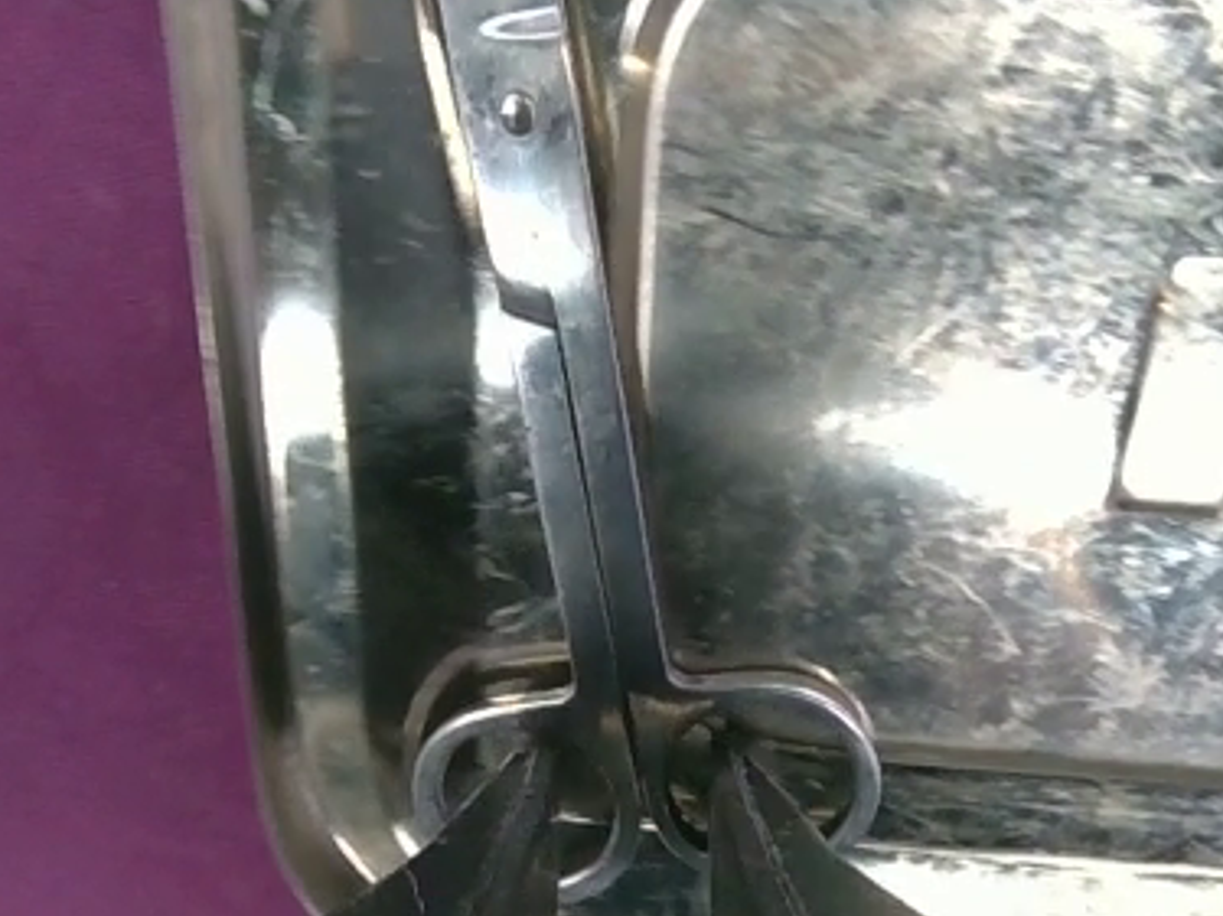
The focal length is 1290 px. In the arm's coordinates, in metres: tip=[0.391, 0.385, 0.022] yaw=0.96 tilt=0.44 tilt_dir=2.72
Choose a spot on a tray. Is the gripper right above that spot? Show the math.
Tray: at (1133, 226)
Where the gripper would land: (630, 784)
Gap right in the image: about 0.046 m
Gap up in the image: about 0.064 m
Image right, in the arm's axes = (cos(yaw), sin(yaw)) = (cos(0.96), sin(0.96)) = (0.574, 0.819)
Image up, in the arm's axes = (-sin(yaw), cos(yaw)) = (-0.819, 0.574)
Move = gap right * image right + gap up * image up = 0.046 * (0.574, 0.819) + 0.064 * (-0.819, 0.574) = (-0.026, 0.074) m
Goal = tip + move = (0.391, 0.385) + (-0.026, 0.074) = (0.365, 0.459) m
Distance to move = sqrt((-0.026)^2 + 0.074^2) = 0.078 m
Lined up (within 0.02 m)? 0.078 >= 0.02, so no
